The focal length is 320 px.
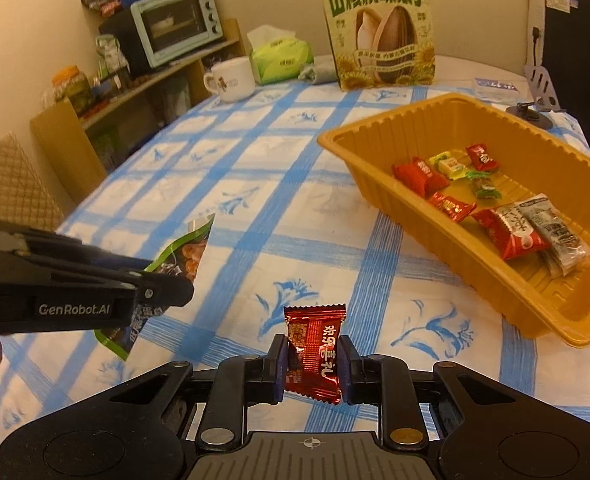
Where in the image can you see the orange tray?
(541, 295)

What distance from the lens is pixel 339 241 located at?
0.944 feet

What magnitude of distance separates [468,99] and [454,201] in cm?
16.5

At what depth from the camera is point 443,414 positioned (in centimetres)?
6.7

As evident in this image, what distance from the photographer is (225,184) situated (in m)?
0.400

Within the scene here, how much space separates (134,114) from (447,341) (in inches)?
62.16

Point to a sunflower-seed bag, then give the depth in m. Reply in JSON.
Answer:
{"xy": [379, 31], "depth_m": 0.479}

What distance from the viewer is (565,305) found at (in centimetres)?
18.5

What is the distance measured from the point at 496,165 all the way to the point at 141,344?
40.7 centimetres

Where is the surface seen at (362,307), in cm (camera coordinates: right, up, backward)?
(5.0, -5.0, -23.4)

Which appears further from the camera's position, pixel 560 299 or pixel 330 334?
pixel 560 299

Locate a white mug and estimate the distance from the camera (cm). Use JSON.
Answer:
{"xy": [230, 80], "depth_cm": 60.8}

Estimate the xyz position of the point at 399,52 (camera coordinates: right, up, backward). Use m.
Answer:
(0.186, 0.350, -0.503)

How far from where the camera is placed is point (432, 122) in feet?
1.106

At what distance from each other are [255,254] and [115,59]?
1.230 metres

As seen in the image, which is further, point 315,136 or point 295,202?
point 315,136

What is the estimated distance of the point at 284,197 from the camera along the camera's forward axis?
1.150ft

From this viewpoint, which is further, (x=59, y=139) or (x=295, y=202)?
(x=59, y=139)

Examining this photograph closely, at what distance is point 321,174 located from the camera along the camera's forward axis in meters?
0.371

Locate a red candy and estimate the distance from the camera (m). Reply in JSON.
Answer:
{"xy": [315, 349], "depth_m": 0.137}

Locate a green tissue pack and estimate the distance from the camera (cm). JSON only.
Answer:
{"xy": [280, 59], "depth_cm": 66.4}

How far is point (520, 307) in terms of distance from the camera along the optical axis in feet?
0.544
